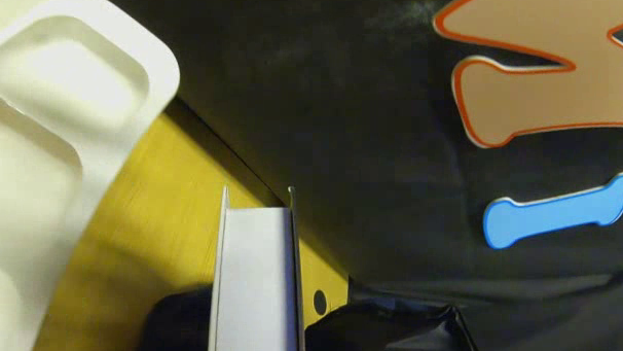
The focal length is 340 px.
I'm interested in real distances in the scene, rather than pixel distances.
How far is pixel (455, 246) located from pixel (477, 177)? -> Just about 22.0 cm.
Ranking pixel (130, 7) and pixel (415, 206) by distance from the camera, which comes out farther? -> Pixel (415, 206) lies farther out.
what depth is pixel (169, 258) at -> Approximately 37.0 cm.
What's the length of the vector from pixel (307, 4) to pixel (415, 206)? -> Roughly 34.0 cm.
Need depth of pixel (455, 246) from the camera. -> 55.1 cm.
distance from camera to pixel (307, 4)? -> I'd estimate 23.3 cm.
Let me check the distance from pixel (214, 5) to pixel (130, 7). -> It's about 8.6 cm.
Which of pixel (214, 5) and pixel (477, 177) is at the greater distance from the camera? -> Pixel (477, 177) is the farther one.
